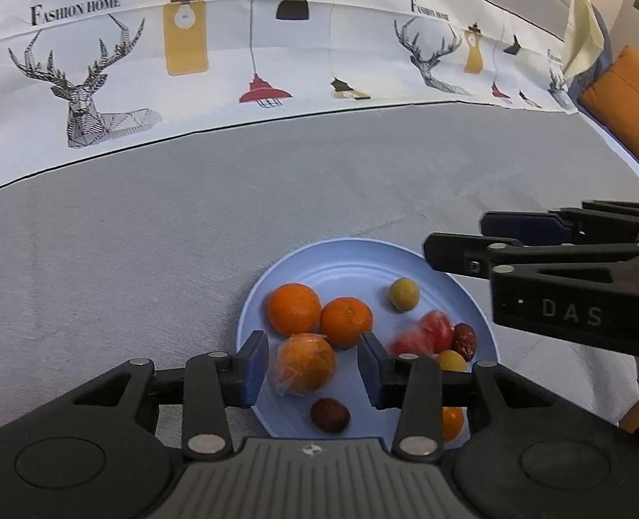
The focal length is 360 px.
Input: Could you estimate how far the dark red date located at (329, 414) is from the camera (m)?
Output: 0.215
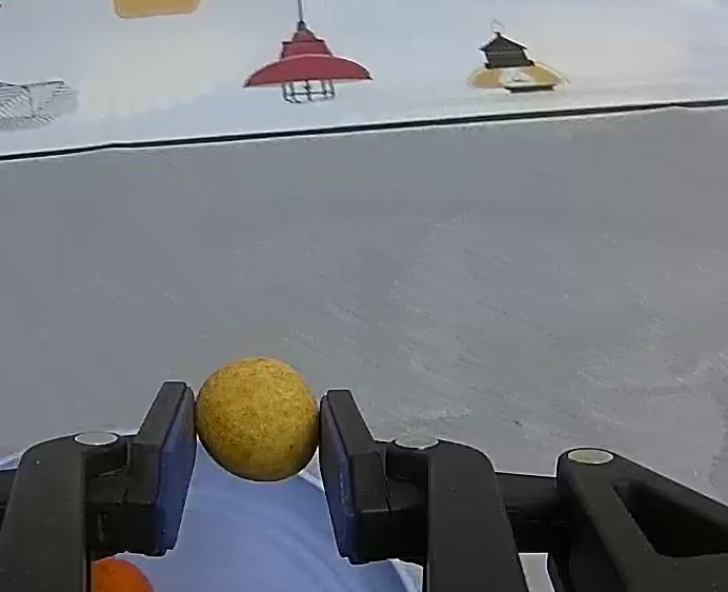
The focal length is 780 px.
Input: Could you estimate how far the orange fruit located at (123, 588) is from the camera (m)?
Output: 0.234
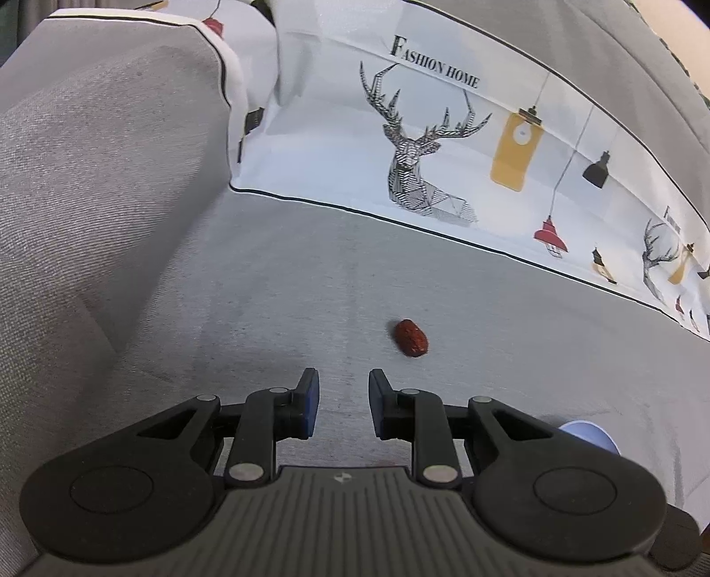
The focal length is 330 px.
Input: Could you estimate how far the dark red date located at (412, 337) is from the camera (m)?
Output: 0.259
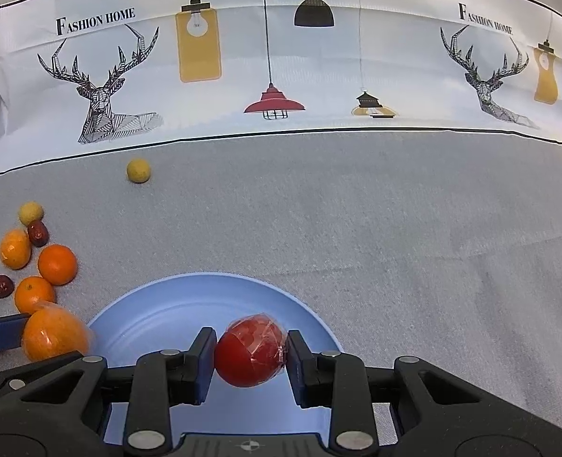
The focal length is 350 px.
Input: Could you estimate how far the light blue plate located at (304, 311) is from the camera (m)?
Output: 0.236
